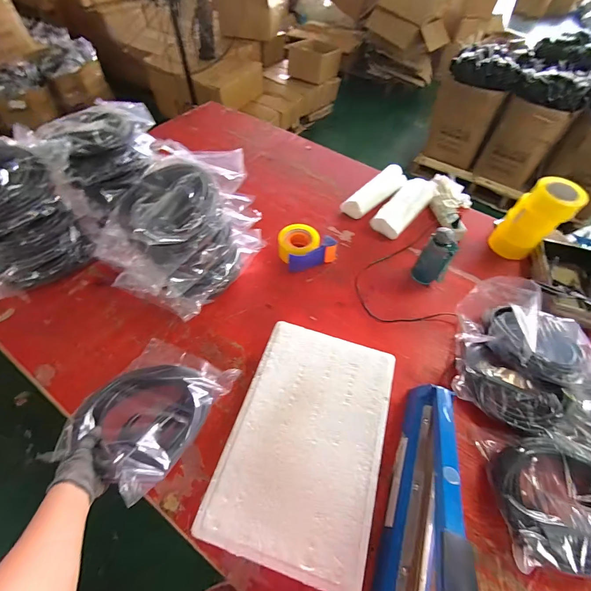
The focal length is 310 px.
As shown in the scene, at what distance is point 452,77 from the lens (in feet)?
5.939

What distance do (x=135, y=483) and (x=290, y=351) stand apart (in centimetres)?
35.4

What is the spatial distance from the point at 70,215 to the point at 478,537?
111.0 centimetres

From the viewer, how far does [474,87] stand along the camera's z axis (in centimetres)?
178.3

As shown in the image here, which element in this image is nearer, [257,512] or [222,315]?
[257,512]

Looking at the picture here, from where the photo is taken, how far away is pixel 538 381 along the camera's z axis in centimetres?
66.8

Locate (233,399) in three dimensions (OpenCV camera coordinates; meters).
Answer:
(-0.137, 0.229, 0.681)

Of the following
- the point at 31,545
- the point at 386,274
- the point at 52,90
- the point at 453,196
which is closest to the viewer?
the point at 31,545

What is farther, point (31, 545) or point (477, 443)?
point (477, 443)

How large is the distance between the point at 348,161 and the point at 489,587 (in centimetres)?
119.6

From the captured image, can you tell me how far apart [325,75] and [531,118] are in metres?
1.340

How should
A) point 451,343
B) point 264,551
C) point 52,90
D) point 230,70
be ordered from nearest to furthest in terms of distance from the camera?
point 264,551 → point 451,343 → point 52,90 → point 230,70

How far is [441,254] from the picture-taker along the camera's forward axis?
0.792 m

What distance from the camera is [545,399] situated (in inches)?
25.42

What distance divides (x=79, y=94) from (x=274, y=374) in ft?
7.261

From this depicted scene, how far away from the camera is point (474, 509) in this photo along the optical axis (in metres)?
0.581

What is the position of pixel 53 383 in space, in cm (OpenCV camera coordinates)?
(-51.9, 18.8, 66.7)

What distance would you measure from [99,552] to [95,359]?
2.485 ft

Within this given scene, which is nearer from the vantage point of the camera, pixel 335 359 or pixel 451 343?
pixel 335 359

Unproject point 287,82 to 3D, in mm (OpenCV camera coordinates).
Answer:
(-57, -1592, 2318)

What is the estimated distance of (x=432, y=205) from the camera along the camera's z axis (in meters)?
1.019

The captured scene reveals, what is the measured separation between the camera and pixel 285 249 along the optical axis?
2.919ft

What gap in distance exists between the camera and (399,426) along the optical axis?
657mm
